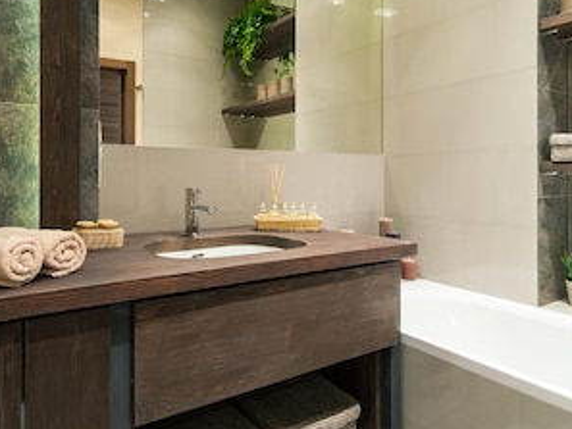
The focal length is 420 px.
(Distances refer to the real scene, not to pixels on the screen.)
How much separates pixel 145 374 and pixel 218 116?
1113 mm

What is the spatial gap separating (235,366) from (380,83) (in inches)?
69.9

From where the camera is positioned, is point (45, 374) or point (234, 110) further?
point (234, 110)

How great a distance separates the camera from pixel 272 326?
3.56 feet

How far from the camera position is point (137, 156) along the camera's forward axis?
1.49 m

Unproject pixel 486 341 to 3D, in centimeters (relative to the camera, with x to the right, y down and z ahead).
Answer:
(81, 51, 193)

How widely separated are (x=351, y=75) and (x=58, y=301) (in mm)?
1876

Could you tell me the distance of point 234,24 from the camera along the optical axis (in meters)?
1.75

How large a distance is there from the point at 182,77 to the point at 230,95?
0.76 ft

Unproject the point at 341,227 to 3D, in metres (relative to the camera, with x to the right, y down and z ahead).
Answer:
(0.26, 0.05, 2.16)

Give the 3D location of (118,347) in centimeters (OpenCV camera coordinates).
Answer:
(-35, 27, 86)

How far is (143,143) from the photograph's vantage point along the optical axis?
4.93 feet

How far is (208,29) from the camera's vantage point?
168 centimetres

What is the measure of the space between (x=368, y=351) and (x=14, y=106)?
128cm

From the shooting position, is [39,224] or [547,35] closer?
[39,224]

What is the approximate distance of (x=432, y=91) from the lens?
2.07 meters

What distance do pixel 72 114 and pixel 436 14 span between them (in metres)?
1.72

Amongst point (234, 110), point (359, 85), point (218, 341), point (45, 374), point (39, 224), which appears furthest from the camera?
point (359, 85)

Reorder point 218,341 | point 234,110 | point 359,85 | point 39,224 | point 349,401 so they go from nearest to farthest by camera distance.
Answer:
point 218,341 → point 39,224 → point 349,401 → point 234,110 → point 359,85

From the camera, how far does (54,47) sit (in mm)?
1126

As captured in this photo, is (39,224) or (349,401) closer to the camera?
(39,224)

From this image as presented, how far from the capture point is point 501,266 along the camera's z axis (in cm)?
192

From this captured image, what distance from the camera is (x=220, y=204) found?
67.7 inches
